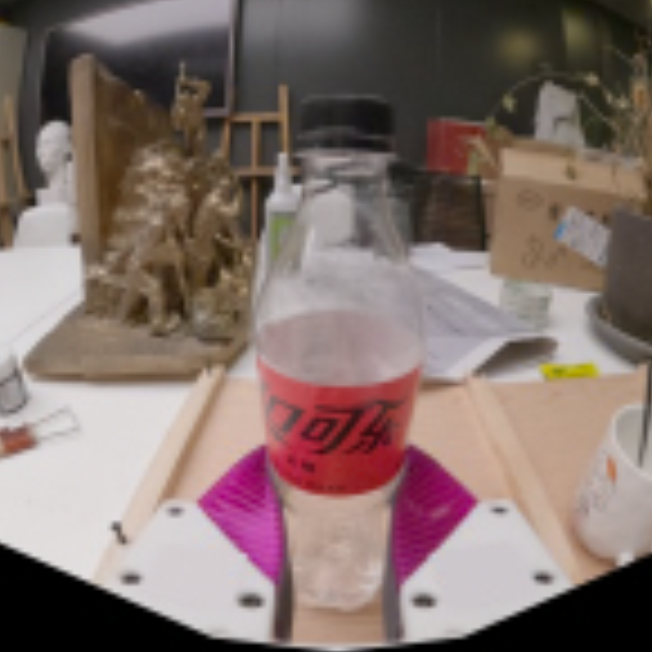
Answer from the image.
Q: Distance of the point at [182, 281] from the lens? Answer in a sentence.
A: The z-distance from the camera to the point at [182, 281] is 0.426 m.
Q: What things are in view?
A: Bottle, sculpture, cardboard box, mug, potted plant, papers, white bust, easel
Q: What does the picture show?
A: A gripper with magenta fingers is at a clear plastic bottle with a red label, on a cluttered table with a sculpture, a cardboard box and a mug.
Q: How far off is the cluttered white table @ [105, 402] from the point at [469, 128]? Answer in a sentence.
A: The real-world distance between the point at [469, 128] and the cluttered white table @ [105, 402] is approximately 1.979 m.
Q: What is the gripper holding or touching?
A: A clear plastic bottle with a red label
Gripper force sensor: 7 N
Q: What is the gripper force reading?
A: The gripper force sensor reads 7 N.
Q: From where the camera sits, does the point at [469, 128] lie nearer than the cluttered white table @ [105, 402]? True or false?
A: False
